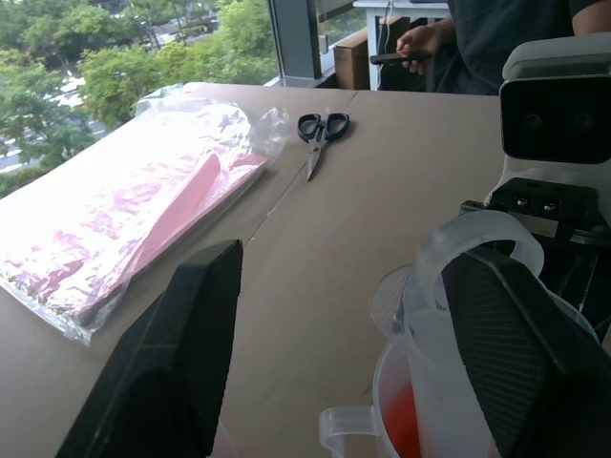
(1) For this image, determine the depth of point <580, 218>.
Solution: Estimated at 5.9 in.
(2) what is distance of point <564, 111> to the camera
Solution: About 5.8 in from the camera.
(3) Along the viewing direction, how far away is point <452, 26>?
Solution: Somewhere near 36.1 in.
